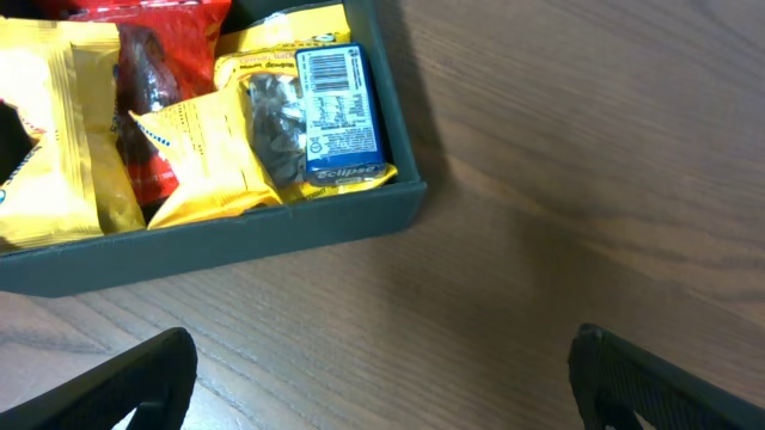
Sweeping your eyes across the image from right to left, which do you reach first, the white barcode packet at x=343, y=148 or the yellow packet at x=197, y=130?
the white barcode packet
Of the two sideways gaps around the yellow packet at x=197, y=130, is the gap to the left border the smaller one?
yes
